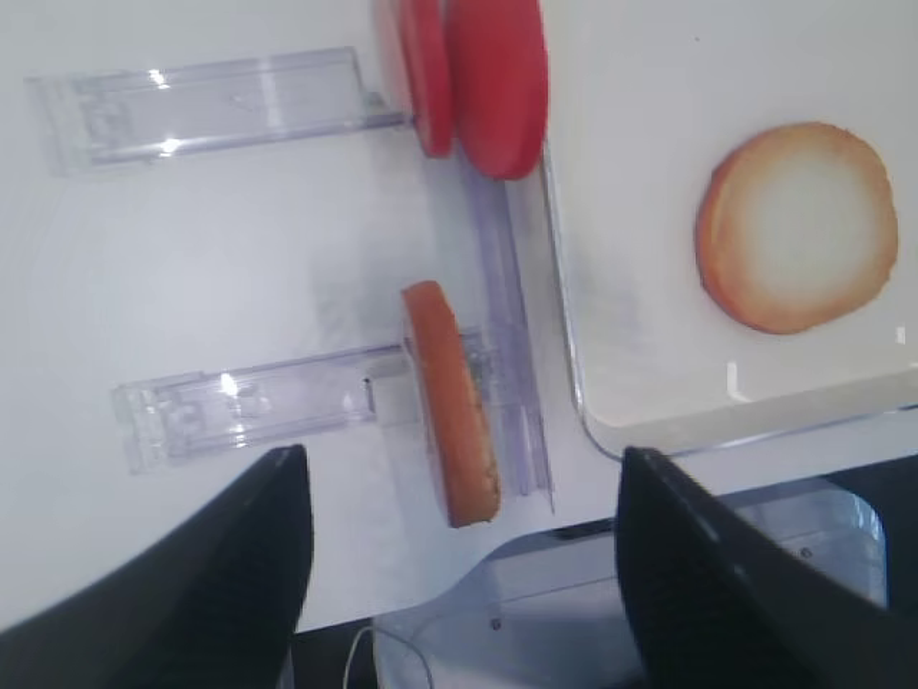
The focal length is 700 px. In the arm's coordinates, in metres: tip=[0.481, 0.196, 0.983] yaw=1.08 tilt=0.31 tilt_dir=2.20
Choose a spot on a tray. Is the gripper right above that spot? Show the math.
Tray: pixel (674, 376)
Spot straight below the gripper: (411, 359)
Gap right in the picture ≈ 0.139 m
Gap up in the picture ≈ -0.027 m
Picture right, in the arm's axes = (cos(yaw), sin(yaw)) = (cos(1.08), sin(1.08)) = (0.471, 0.882)
Picture up, in the arm's axes = (-sin(yaw), cos(yaw)) = (-0.882, 0.471)
Move = gap right × picture right + gap up × picture up = 0.139 × (0.471, 0.882) + (-0.027) × (-0.882, 0.471) = (0.089, 0.110) m
Goal = tip + move = (0.481, 0.196) + (0.089, 0.110) = (0.570, 0.306) m
Length of the move = √(0.089² + 0.110²) = 0.141 m
Lined up (within 0.02 m)? 0.141 ≥ 0.02, so no
